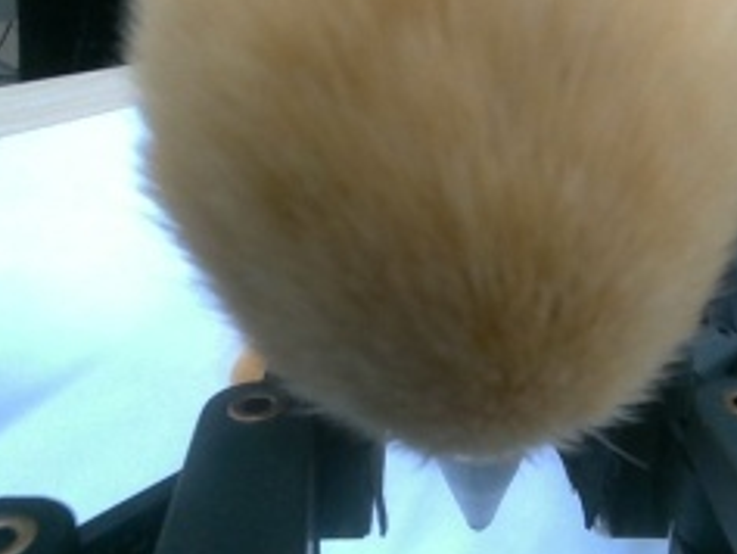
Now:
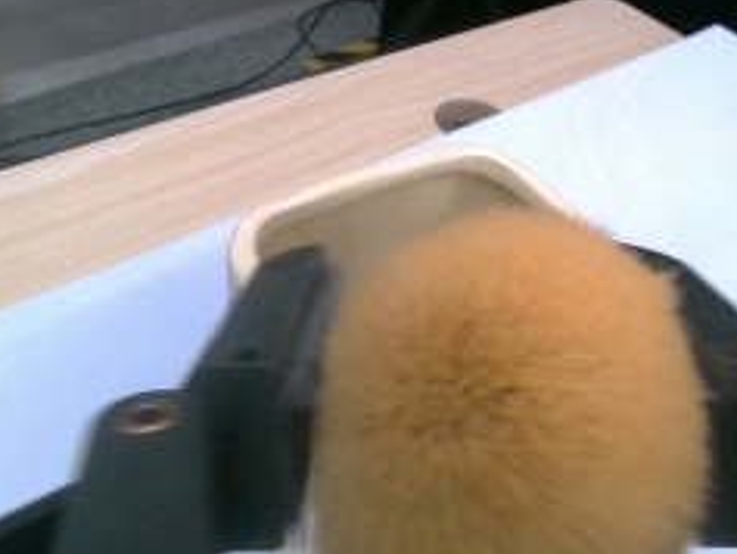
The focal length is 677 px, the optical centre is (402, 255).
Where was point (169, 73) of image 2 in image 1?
out of view
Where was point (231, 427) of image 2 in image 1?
on the gripper
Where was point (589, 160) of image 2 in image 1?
[78, 170]
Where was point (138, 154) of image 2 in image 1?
out of view
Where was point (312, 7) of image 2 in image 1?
out of view
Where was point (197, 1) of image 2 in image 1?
out of view
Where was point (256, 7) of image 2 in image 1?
out of view
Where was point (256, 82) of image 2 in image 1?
out of view
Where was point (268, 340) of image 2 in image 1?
on the gripper
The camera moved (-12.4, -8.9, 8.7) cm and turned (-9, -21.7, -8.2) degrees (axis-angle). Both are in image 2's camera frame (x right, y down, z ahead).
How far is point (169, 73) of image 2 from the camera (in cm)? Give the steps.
In image 1: out of view, so can't triangulate
Depth by eye ≈ 150.5 cm
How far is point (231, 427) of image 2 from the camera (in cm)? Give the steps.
In image 1: it moves with the camera, so can't triangulate
Depth by eye ≈ 7.3 cm
